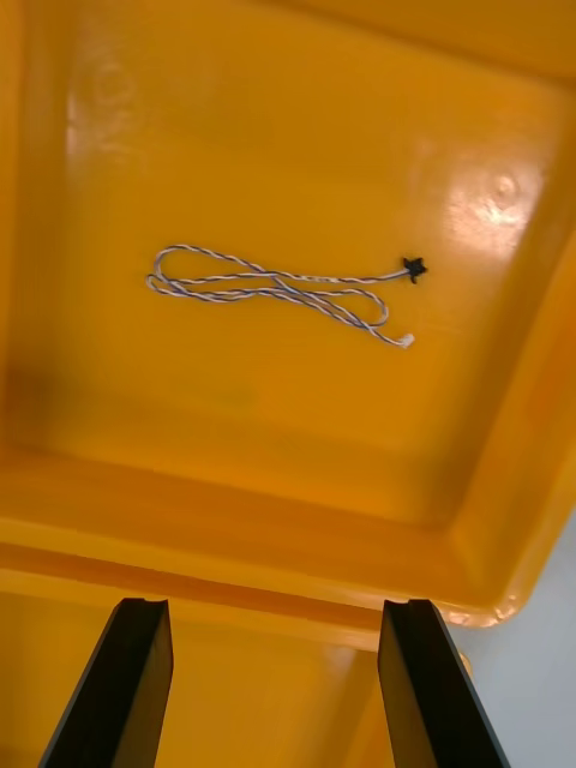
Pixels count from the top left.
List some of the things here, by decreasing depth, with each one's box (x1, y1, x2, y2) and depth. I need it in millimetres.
1. yellow plastic bin: [0, 586, 394, 768], 369 mm
2. yellow plastic bin: [0, 0, 576, 648], 306 mm
3. twisted wire cable: [146, 244, 426, 349], 273 mm

